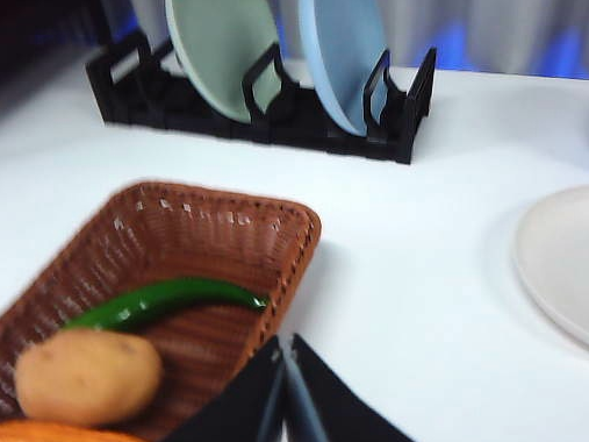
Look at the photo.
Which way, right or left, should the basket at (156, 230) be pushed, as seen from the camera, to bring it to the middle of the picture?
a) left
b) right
b
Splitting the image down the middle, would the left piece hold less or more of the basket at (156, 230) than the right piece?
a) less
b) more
b
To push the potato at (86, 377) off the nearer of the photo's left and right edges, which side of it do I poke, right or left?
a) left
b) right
b
